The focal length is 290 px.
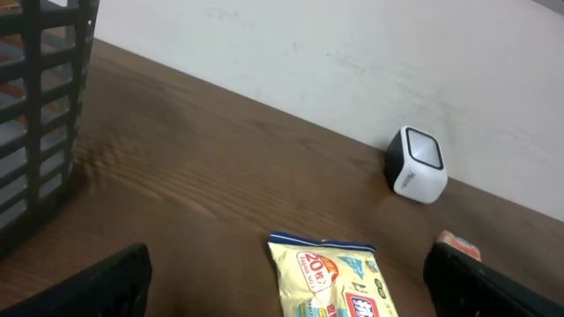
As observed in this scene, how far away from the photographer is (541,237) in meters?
0.59

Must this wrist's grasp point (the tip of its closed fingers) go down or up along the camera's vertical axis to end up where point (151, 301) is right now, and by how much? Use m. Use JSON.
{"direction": "down", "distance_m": 0.078}

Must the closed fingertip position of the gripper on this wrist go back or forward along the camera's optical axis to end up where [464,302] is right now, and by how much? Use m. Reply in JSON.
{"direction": "back", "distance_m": 0.024}

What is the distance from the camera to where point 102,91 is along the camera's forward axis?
1.397 feet

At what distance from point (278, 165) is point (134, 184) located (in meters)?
0.20

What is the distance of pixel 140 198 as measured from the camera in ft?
0.97

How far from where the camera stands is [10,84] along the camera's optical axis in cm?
15.4

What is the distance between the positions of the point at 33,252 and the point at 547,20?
0.77 meters

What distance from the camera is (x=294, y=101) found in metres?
0.60

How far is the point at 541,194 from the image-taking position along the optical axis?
0.67 m

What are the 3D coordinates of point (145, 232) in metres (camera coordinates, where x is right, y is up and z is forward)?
(-0.131, -0.069, 0.269)

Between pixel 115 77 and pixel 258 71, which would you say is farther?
pixel 258 71

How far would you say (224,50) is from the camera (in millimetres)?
561

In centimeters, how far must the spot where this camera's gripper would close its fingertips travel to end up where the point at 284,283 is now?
18.5

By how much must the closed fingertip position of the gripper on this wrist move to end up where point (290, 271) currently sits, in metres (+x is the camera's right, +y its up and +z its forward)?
(0.007, -0.070, 0.167)

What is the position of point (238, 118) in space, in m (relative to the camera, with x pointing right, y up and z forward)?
(-0.081, 0.073, 0.512)

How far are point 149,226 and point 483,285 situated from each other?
27.6cm

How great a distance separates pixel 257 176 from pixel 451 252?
33.1 cm

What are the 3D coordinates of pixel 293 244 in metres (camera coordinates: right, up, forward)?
(0.010, -0.087, 0.292)

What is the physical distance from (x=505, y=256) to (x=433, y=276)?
1.725 feet

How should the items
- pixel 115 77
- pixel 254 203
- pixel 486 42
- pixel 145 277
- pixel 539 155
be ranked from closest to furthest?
pixel 145 277, pixel 254 203, pixel 115 77, pixel 486 42, pixel 539 155

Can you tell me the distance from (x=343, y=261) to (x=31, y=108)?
0.27 meters

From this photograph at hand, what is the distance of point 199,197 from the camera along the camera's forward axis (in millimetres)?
329

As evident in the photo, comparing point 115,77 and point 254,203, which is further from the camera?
point 115,77

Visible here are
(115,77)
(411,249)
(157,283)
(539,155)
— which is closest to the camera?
(157,283)

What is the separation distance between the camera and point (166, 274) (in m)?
0.24

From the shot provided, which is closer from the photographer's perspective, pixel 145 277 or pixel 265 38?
pixel 145 277
